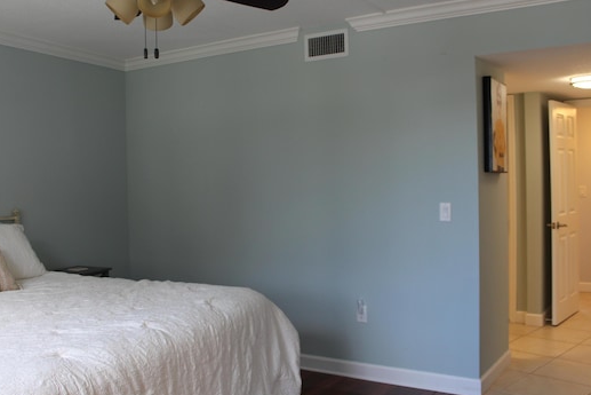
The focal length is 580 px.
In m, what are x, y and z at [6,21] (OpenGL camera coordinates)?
(-1.86, 1.13, -3.63)

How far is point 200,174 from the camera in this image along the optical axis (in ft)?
15.2

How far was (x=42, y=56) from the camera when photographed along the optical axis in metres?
4.20

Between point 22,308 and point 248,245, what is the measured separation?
1969 mm

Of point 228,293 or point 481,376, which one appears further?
point 481,376

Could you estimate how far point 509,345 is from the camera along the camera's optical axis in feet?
15.2

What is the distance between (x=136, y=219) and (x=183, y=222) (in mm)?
519

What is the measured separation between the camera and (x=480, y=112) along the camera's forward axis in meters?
3.66

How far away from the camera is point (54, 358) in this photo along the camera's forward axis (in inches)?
76.4

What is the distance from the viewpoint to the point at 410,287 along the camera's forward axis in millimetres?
3811

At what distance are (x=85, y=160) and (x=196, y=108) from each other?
98cm

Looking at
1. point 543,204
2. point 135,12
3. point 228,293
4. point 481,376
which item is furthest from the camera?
point 543,204

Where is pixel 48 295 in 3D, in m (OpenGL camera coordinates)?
(-1.29, -0.51, -2.98)

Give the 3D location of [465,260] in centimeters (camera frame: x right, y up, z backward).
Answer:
(105, -39, -363)

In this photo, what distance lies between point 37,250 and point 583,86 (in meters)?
4.23

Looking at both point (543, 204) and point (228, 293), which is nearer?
point (228, 293)

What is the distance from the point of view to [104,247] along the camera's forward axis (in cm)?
475

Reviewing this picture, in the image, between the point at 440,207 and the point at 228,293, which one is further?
the point at 440,207

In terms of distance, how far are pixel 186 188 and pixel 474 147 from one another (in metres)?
2.28

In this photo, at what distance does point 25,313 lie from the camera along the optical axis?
2.58 meters

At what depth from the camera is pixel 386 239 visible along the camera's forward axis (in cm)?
388

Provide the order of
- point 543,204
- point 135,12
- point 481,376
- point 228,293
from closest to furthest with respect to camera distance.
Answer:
point 135,12
point 228,293
point 481,376
point 543,204

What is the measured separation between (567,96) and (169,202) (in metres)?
3.78
